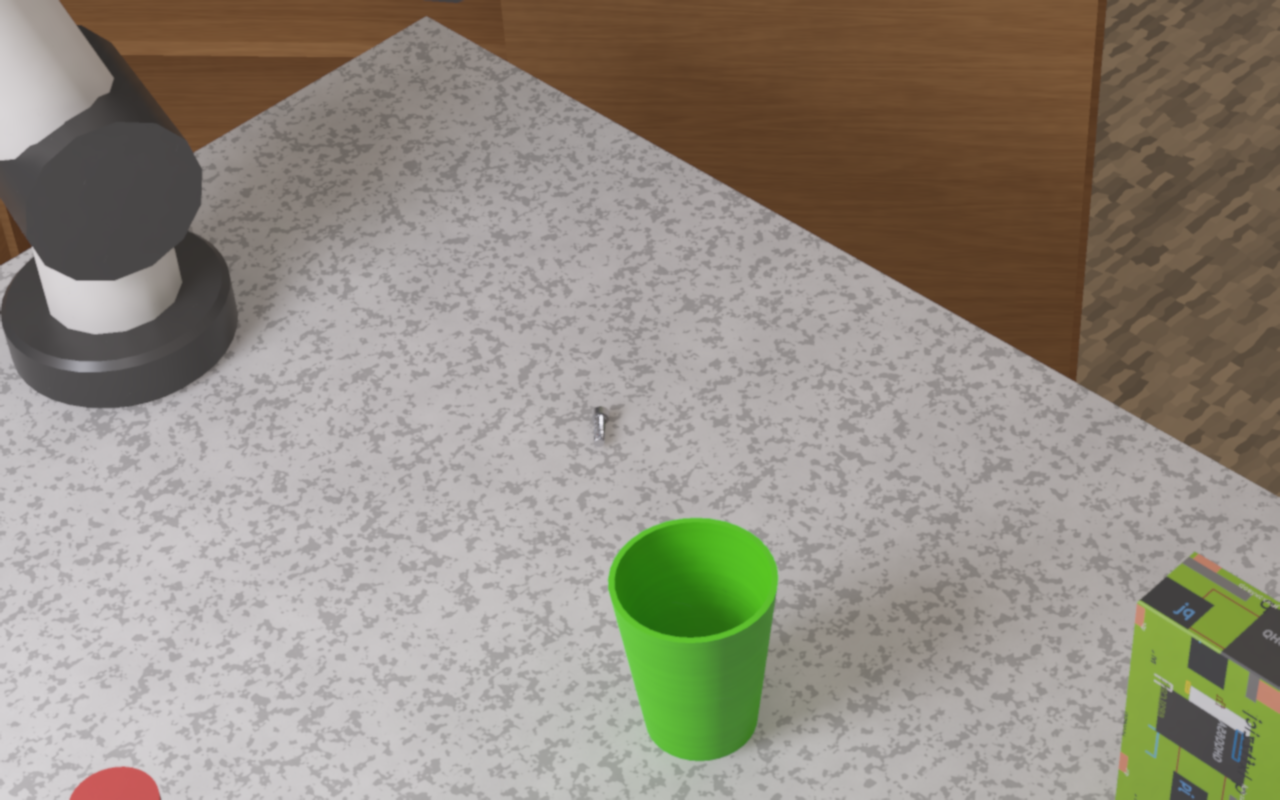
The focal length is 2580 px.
Prompt: what depth is the surface at x=1267, y=731 at
Response: around 1.04 m

Prompt: So how far away from us is the cup at pixel x=694, y=600 in this picture?
Response: around 1.23 m

Prompt: Need depth of the bolt at pixel x=599, y=424 from the camera.
Response: around 1.38 m

Prompt: Would you say the surface at x=589, y=7 sits under 1 m away from the camera?
Response: no

Prompt: How far is the surface at x=355, y=731 from where the picture was taken?
Response: around 1.24 m

Prompt: Estimate the distance from the camera to the surface at x=716, y=654.
Response: around 1.15 m

Prompt: What distance is the surface at x=774, y=565 from the camera at?
Response: around 1.18 m

Prompt: between the surface at x=250, y=366 and the surface at x=1118, y=666 which is further from camera
Response: the surface at x=250, y=366

